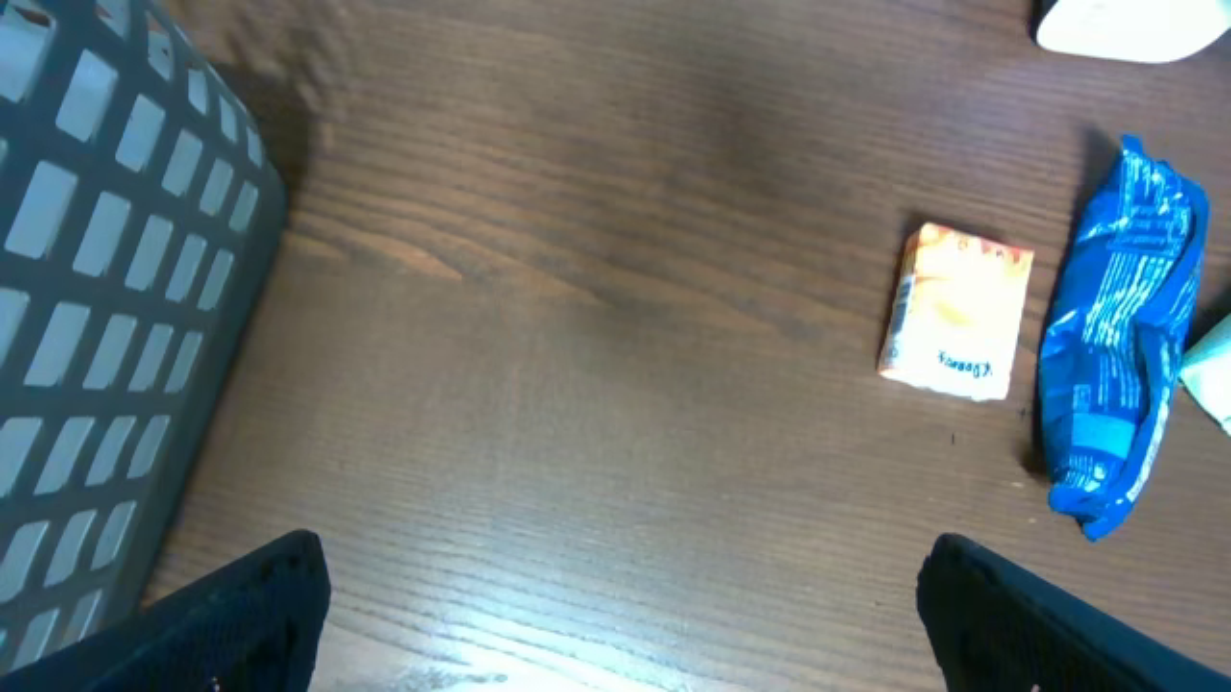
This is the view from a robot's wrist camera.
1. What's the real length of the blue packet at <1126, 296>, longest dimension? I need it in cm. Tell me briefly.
The true length of the blue packet at <1126, 296>, not its pixel size, is 17.3 cm.
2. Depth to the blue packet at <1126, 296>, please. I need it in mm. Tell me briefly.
From the lens, the blue packet at <1126, 296> is about 300 mm away.
